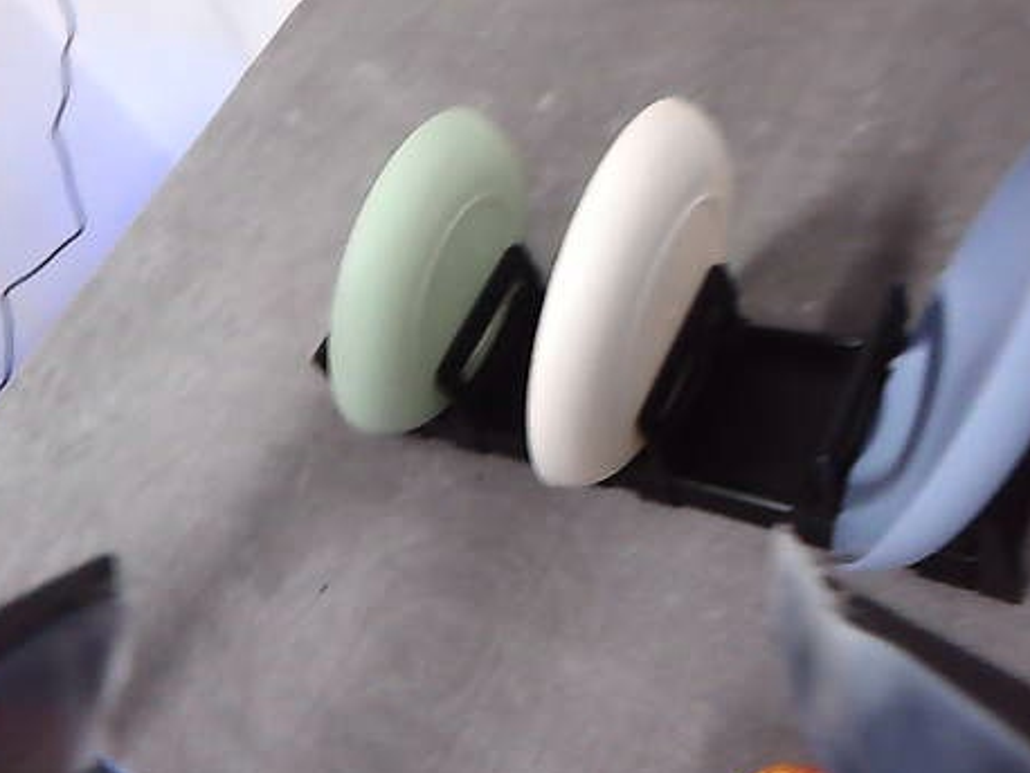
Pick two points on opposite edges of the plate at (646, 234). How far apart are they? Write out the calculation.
True size ~ 18.7 cm
Opposite edges: (542, 478), (702, 114)
Size in the image = sqrt((702 - 542)**2 + (478 - 114)**2) = 398 px
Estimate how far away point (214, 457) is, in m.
0.760
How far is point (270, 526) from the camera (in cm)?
68.9
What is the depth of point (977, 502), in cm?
35.1
